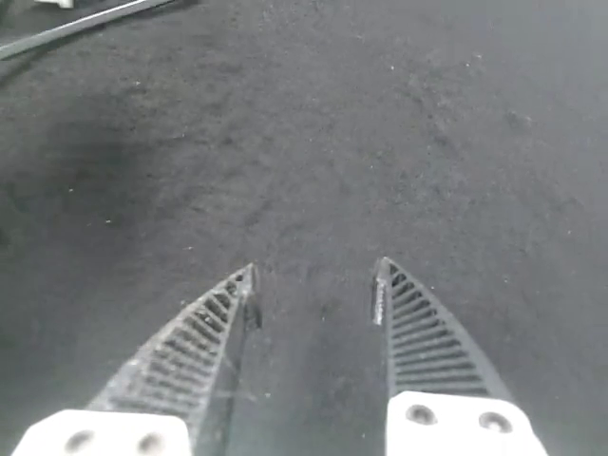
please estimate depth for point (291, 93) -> about 8.4in
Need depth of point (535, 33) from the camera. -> about 10.5in
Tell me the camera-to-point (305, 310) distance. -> about 6.9in
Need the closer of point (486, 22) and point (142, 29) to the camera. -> point (142, 29)
